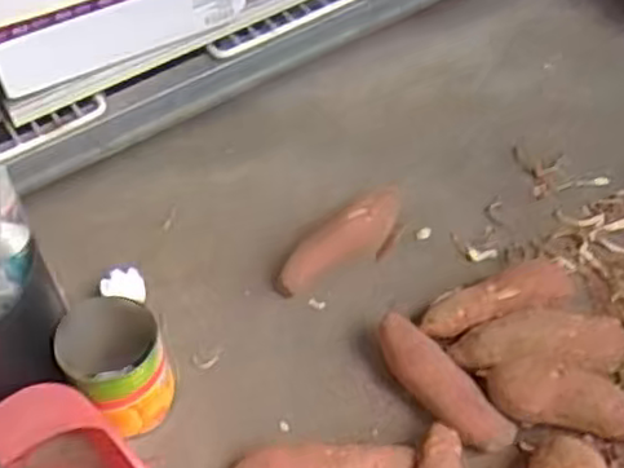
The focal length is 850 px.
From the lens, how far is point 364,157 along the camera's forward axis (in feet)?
3.673

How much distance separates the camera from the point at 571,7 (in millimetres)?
1270

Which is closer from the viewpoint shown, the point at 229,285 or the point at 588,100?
the point at 229,285

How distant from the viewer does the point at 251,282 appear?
100.5 centimetres

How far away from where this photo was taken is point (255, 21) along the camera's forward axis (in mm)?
1028

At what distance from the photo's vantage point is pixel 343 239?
38.22 inches

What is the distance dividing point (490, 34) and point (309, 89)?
277mm

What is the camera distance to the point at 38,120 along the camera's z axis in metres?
0.937

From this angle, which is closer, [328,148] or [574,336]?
[574,336]

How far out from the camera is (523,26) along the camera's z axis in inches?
48.72

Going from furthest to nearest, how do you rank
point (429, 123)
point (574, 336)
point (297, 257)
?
1. point (429, 123)
2. point (297, 257)
3. point (574, 336)

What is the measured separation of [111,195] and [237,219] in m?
0.166

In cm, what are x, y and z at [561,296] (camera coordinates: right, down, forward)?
(26.4, 6.6, 91.2)

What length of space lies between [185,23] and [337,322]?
38.6 cm

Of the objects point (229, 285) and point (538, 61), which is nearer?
point (229, 285)

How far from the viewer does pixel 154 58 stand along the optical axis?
991 mm

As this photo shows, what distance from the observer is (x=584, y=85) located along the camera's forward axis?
1.164 meters

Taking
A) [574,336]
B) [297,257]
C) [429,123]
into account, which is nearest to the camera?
[574,336]

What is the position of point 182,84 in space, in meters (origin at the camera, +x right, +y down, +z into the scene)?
(-0.153, -0.176, 0.995)

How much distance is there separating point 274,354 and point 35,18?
0.435m

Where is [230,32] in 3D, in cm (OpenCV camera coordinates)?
(-9.8, -24.3, 102.1)

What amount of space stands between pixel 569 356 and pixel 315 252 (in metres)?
0.299

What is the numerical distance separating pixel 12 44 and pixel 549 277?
0.621 m
